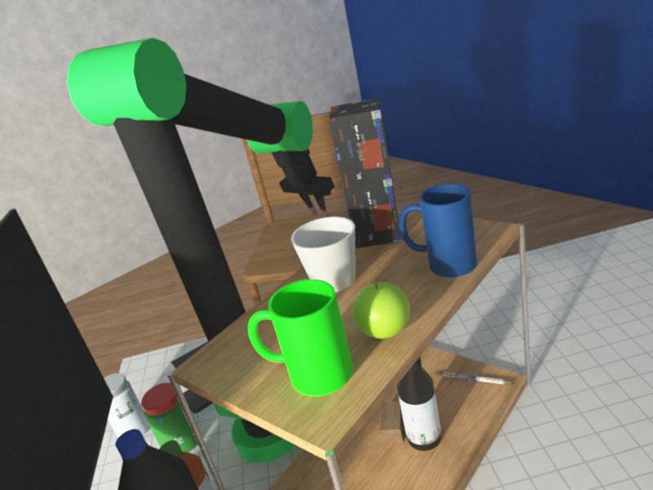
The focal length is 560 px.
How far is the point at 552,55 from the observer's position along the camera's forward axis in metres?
2.615

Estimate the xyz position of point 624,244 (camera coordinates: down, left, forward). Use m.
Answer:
(-0.001, -0.690, 1.302)

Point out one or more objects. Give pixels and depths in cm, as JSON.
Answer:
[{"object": "mug", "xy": [445, 229], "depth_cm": 73.0}, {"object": "jar", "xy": [167, 416], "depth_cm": 96.7}]

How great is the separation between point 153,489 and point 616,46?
2506mm

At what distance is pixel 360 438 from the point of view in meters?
0.948

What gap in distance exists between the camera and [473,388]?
993mm

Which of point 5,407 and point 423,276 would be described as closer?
point 5,407

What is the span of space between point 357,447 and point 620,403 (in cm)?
43.8

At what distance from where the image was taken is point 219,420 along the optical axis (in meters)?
1.076

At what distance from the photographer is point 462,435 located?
0.909 meters

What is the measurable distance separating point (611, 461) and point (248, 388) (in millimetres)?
564

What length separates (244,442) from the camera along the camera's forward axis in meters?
0.967

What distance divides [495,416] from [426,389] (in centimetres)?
16.8

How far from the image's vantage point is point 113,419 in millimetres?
1043

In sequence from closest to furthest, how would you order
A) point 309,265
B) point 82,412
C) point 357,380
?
point 357,380 → point 309,265 → point 82,412

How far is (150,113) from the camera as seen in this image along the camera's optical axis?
661mm

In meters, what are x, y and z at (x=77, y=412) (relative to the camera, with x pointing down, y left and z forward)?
(0.248, 0.369, 0.835)

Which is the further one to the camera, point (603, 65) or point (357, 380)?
point (603, 65)
